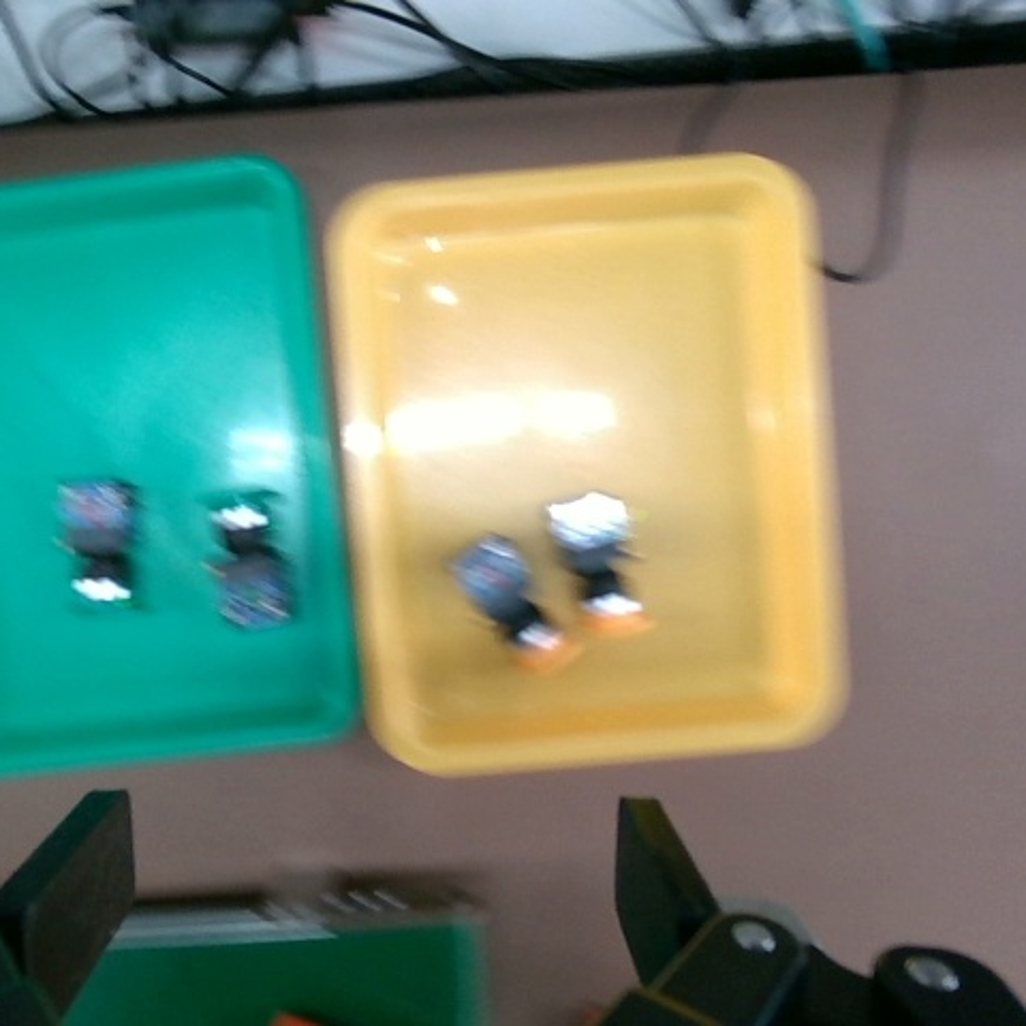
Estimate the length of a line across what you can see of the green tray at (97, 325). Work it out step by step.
Real span: about 33.3 cm
Edges: (77, 178), (147, 757)
Span in pixels = sqrt((147 - 77)^2 + (757 - 178)^2) = 583 px
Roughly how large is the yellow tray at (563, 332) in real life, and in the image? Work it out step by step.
Real span: about 33.2 cm
Edges: (563, 170), (613, 760)
Span in pixels = sqrt((613 - 563)^2 + (760 - 170)^2) = 592 px
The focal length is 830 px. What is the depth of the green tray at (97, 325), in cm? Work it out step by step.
Depth = focal length * real span / span in pixels = 830 * 33.3 / 583 = 47.4 cm
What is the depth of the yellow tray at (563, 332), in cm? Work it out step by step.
Depth = focal length * real span / span in pixels = 830 * 33.2 / 592 = 46.5 cm
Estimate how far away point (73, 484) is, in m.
0.493
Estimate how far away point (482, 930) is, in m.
0.501
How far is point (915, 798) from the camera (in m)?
0.494
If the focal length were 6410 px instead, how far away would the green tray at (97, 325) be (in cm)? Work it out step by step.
Depth = focal length * real span / span in pixels = 6410 * 33.3 / 583 = 366.1 cm
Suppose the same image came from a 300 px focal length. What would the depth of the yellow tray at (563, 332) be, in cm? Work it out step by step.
Depth = focal length * real span / span in pixels = 300 * 33.2 / 592 = 16.8 cm
